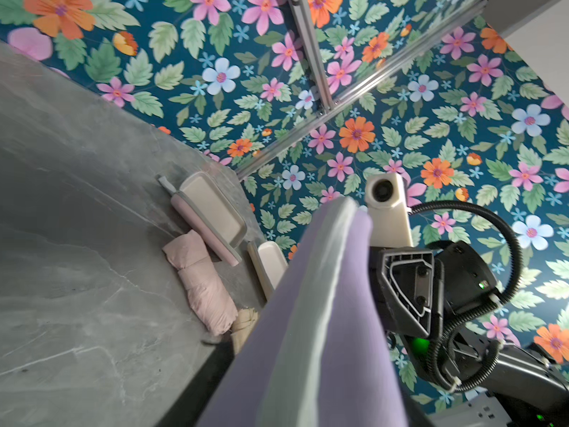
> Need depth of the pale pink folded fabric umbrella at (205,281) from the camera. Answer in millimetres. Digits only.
378
